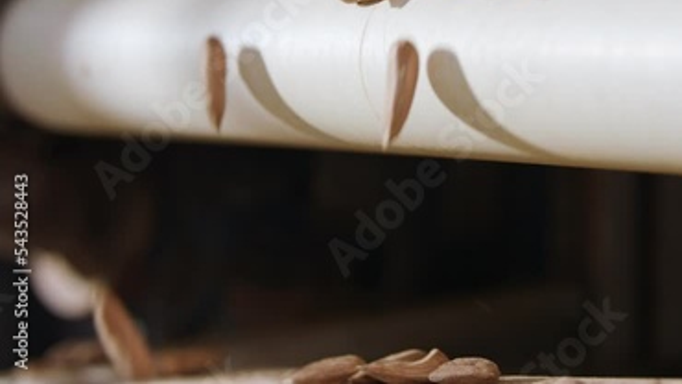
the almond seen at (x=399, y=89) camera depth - 0.416 metres
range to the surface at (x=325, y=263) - 0.614 metres
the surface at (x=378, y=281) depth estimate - 0.612 metres
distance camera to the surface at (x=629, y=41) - 0.380 metres
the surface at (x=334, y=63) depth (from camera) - 0.433 metres
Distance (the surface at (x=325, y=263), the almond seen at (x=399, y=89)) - 0.207 metres
